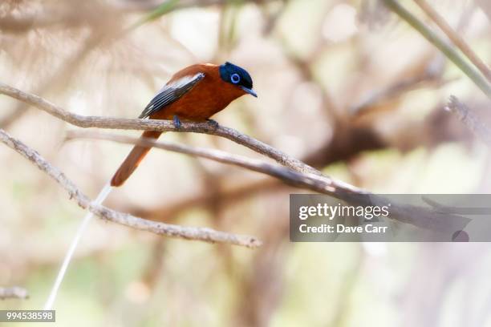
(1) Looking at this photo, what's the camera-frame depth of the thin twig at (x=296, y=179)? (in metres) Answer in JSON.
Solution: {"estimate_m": 0.607}
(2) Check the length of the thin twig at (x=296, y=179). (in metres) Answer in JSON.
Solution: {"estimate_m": 0.279}
